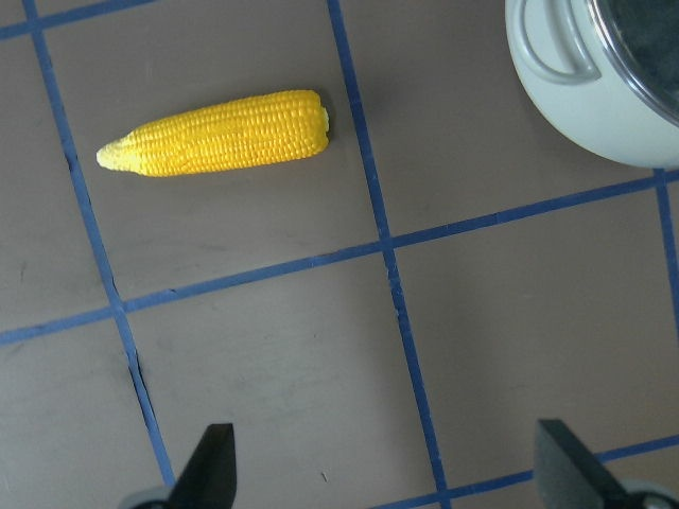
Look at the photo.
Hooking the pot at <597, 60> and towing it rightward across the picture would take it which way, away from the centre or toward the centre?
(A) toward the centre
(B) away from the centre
B
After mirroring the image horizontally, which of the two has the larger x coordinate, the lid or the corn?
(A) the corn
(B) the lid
A
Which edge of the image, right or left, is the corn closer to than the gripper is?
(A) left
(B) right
A
